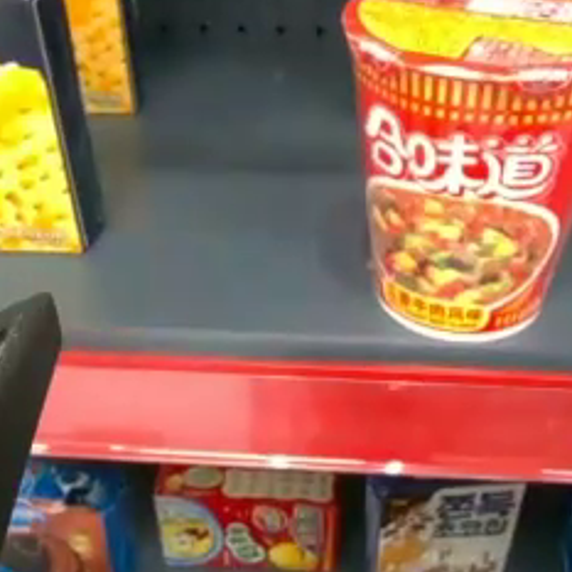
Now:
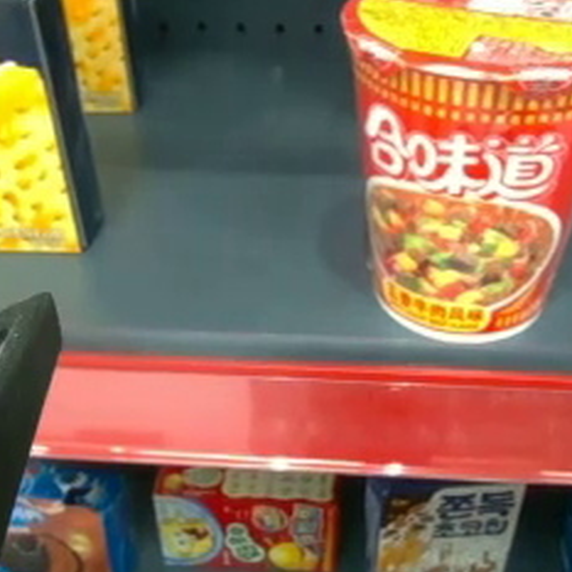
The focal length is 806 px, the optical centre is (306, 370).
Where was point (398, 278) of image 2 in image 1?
[398, 278]
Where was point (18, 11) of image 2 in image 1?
[21, 12]
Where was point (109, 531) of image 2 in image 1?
[109, 531]
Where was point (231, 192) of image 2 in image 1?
[232, 193]
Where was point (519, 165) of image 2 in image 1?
[517, 165]
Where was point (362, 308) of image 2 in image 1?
[361, 307]
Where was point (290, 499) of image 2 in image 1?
[291, 499]
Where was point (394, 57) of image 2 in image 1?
[393, 58]
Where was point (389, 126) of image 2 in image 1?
[388, 126]
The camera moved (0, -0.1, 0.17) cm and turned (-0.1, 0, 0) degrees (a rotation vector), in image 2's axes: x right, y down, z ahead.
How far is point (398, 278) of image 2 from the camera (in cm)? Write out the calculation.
In image 1: (398, 278)
Lens distortion: small
Corrected for the turn = (398, 278) rotated by (0.1, 0, 0) degrees = (398, 277)
Parallax in y = 277 − 278 = -1 px, too small to triangulate
Depth ≈ 28.3 cm
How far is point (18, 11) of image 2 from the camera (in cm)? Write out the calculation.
In image 1: (21, 12)
Lens distortion: small
Corrected for the turn = (21, 12) rotated by (0.1, 0, 0) degrees = (21, 10)
Parallax in x = 21 − 18 = 3 px, too small to triangulate
Depth ≈ 26.8 cm
